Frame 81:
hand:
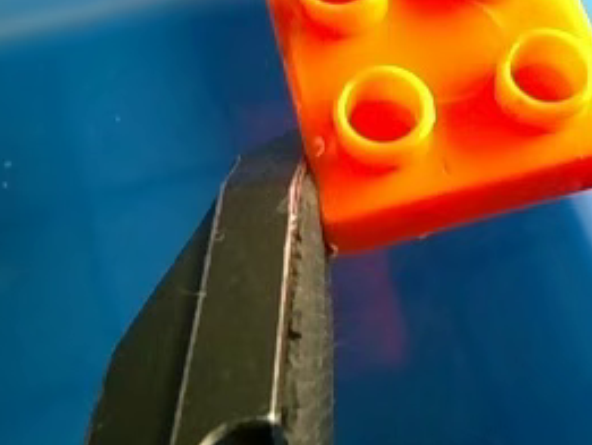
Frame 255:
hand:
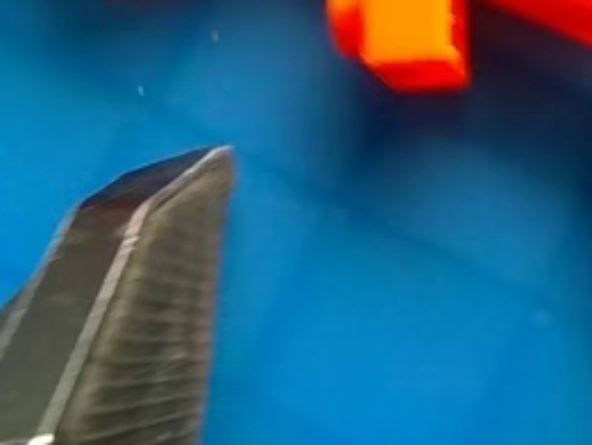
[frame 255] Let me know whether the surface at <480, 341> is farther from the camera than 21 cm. No.
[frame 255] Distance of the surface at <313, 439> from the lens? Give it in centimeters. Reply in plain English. Roughly 11.0 cm.
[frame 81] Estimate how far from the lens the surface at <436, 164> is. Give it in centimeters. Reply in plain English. The depth is 8.1 cm.
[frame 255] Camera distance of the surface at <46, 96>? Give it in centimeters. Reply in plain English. Roughly 11.7 cm from the viewpoint.
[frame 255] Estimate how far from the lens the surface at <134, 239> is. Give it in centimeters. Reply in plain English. I'd estimate 7.5 cm.
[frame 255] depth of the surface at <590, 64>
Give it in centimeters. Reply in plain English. Around 11.0 cm.
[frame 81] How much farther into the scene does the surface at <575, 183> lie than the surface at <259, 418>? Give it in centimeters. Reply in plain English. About 2.2 cm further away.
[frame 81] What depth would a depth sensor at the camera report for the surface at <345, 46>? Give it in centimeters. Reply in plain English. It's roughly 8.6 cm from the lens.
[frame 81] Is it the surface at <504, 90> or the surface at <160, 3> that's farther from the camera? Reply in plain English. It would be the surface at <160, 3>.
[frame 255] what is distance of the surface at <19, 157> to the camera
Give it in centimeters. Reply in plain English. Somewhere near 11.7 cm.
